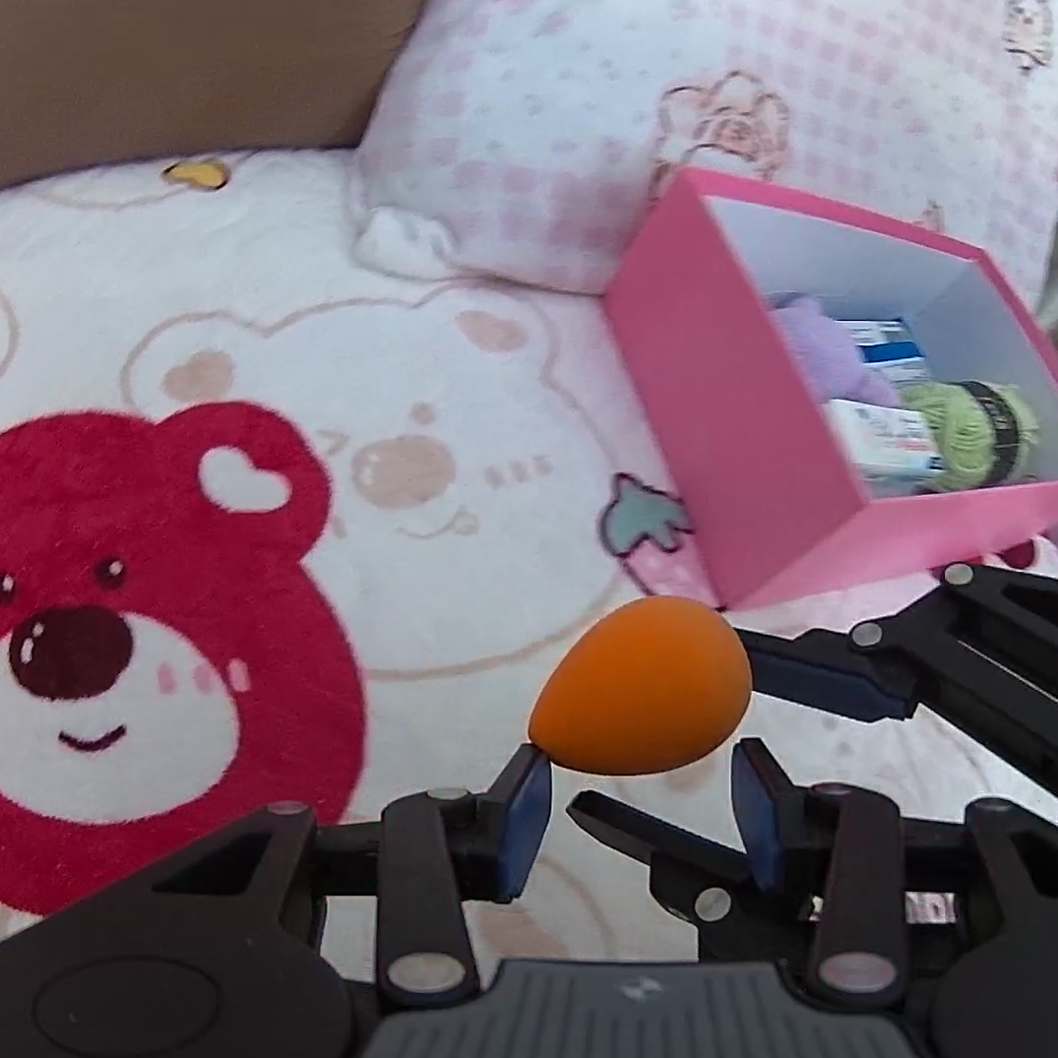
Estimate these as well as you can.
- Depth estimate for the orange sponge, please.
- 145 millimeters.
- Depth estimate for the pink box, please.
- 312 millimeters.
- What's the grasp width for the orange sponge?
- 44 millimeters.
